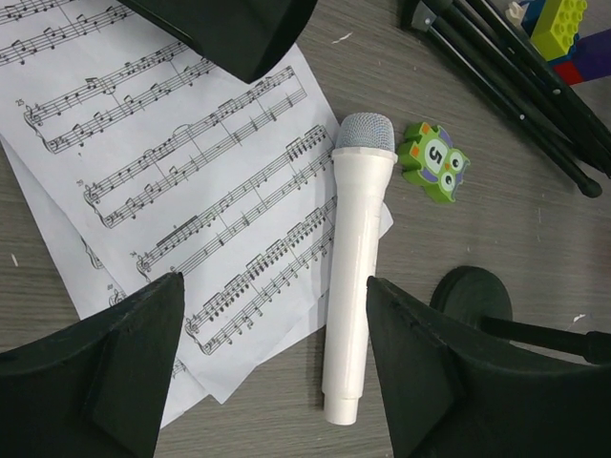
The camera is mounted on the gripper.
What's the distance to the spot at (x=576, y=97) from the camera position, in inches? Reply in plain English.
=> From where the picture was taken, the spot at (x=576, y=97) is about 16.3 in away.
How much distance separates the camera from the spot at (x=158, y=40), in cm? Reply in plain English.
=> The range from the camera to the spot at (x=158, y=40) is 26.3 cm.
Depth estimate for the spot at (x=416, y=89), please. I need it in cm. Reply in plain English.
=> In this image, the depth of the spot at (x=416, y=89) is roughly 38.6 cm.
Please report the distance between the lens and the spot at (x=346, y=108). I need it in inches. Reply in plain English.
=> The camera sees the spot at (x=346, y=108) at a depth of 13.5 in.
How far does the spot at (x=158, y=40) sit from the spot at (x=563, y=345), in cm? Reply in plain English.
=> The distance separating the spot at (x=563, y=345) and the spot at (x=158, y=40) is roughly 37.1 cm.
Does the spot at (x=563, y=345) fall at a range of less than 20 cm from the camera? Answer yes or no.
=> no
